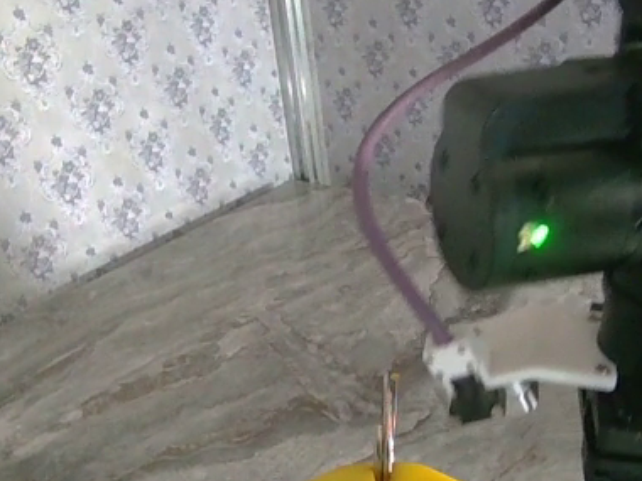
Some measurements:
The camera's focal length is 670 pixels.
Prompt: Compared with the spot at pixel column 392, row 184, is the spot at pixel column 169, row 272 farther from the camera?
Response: No.

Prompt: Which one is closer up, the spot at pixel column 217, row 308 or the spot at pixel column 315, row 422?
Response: The spot at pixel column 315, row 422.

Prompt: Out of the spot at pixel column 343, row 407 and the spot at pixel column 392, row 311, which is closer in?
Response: The spot at pixel column 343, row 407.

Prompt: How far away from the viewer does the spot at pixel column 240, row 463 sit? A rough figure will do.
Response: Roughly 45 centimeters.

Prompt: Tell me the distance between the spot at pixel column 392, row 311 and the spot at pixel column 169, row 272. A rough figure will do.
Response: Roughly 27 centimeters.

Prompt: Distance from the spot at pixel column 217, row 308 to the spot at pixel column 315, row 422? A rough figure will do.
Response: Roughly 21 centimeters.

